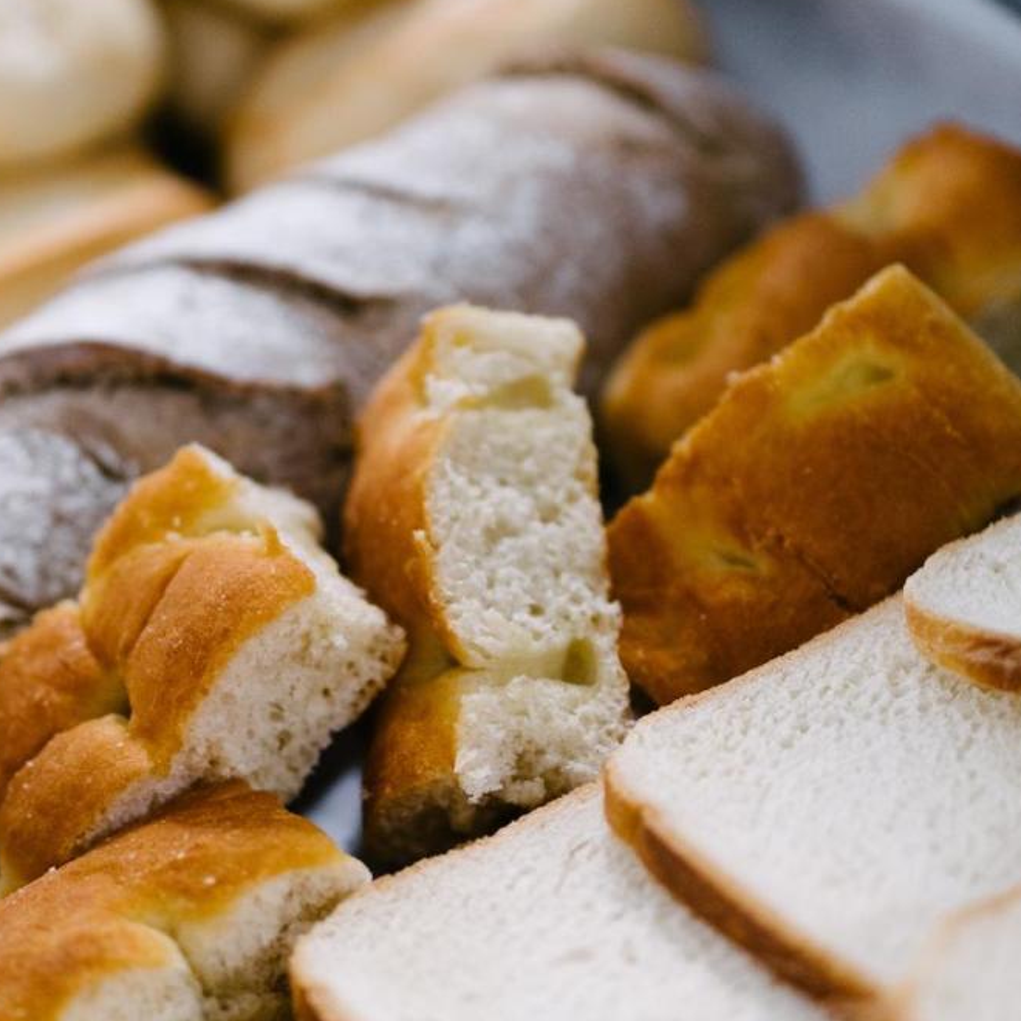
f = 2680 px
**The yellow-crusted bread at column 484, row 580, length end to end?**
My estimate is 3.6 inches.

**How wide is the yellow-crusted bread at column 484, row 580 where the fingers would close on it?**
About 1.7 inches, judging by the image.

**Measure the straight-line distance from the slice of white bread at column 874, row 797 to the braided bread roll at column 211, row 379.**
~6.1 inches

